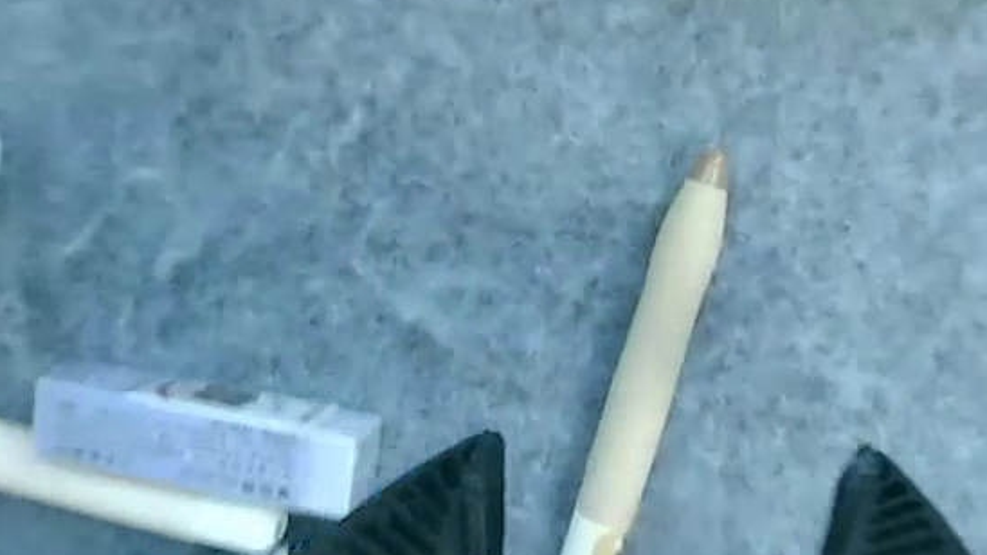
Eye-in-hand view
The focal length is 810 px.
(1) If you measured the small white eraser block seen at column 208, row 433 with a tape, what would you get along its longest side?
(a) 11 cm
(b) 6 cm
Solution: (b)
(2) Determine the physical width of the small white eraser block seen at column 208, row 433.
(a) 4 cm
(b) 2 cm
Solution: (b)
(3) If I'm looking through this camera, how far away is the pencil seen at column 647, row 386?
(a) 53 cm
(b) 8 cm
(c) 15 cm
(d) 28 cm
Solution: (c)
